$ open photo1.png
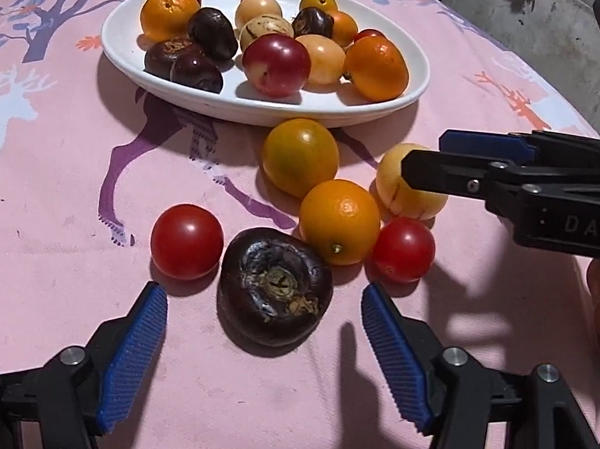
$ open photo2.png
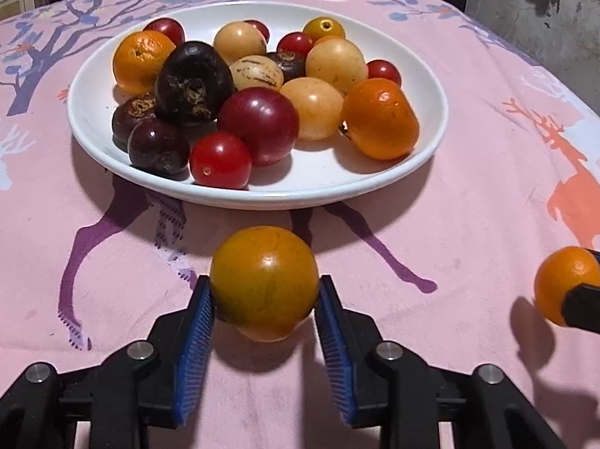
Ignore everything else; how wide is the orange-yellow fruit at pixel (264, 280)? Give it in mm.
~35 mm
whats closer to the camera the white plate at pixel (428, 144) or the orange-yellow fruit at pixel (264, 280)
The orange-yellow fruit
